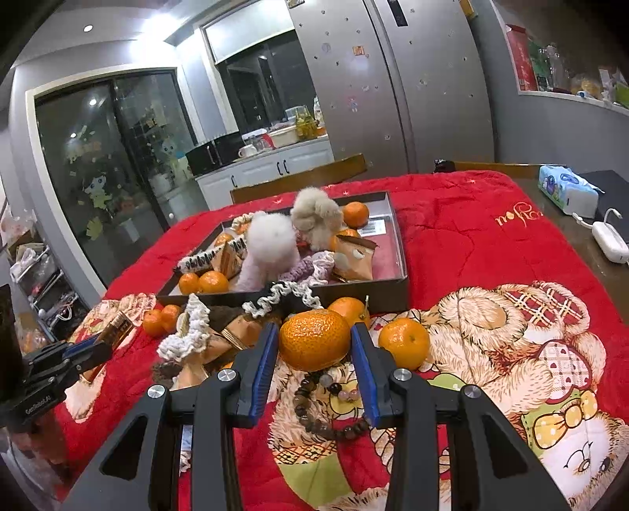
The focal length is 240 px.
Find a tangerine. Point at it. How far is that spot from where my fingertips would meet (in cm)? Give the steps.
Where the fingertips would meet: pixel (315, 333), depth: about 12.9 cm
Tangerine: pixel (314, 340), depth: about 10.9 cm
Ahead = object depth - fingertip depth = 10.9 - 12.9 = -2.0 cm
Right of the fingertips: about -0.1 cm
Down from the fingertips: about -0.2 cm
Straight-line distance = sqrt(ahead^2 + right^2 + down^2) = sqrt((-2.0)^2 + (-0.1)^2 + (-0.2)^2) = 2.0 cm
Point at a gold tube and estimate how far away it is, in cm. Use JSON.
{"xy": [115, 328], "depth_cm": 15.7}
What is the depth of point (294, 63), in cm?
152.7
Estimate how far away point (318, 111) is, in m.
1.551
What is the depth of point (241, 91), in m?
1.797
